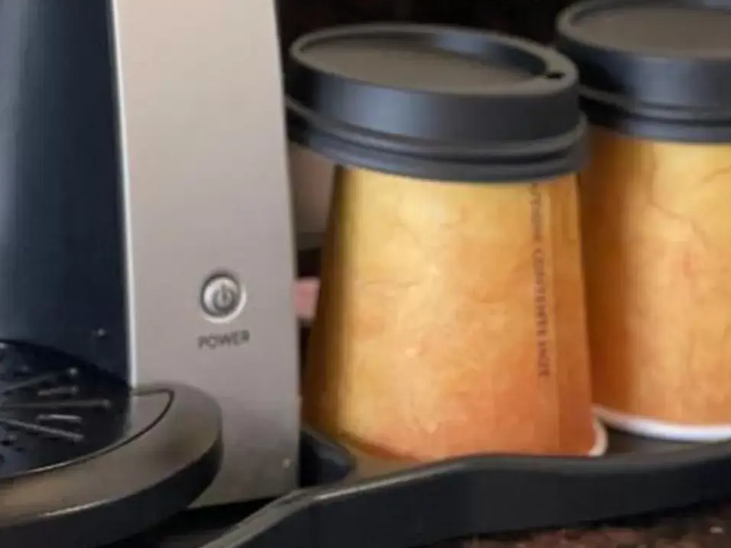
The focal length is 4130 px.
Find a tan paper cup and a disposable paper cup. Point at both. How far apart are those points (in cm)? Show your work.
Tan paper cup: pixel (711, 208), depth ≈ 102.7 cm
Disposable paper cup: pixel (447, 242), depth ≈ 99.5 cm
Difference in the image plane ≈ 6.8 cm
Depth difference = 102.7 − 99.5 = 3.2 cm
Straight-line distance = √(difference in the image plane² + depth difference²) = √(6.8² + 3.2²) = 7.5 cm
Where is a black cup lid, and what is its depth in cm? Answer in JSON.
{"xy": [706, 65], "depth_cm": 102.4}
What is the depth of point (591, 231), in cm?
104.8
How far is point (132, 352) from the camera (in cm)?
98.5
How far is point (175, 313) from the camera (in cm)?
98.6
